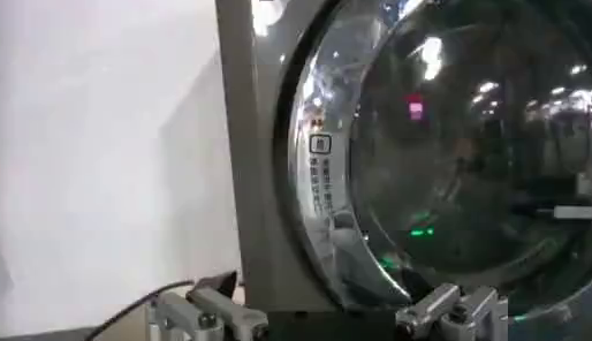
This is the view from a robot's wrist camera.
[request] camera to the spot at (96,290) distance pls
[reply] 134 centimetres
[request] What's the distance to the spot at (127,149) from the camera position?
[reply] 132 centimetres
[request] How much distance separates the camera from the spot at (134,218)?
[reply] 133 centimetres
[request] How far into the scene is the spot at (65,310), counting from the camera?
[reply] 133 centimetres
[request] How far is the spot at (154,138) from where the picture was taken?
[reply] 133 centimetres
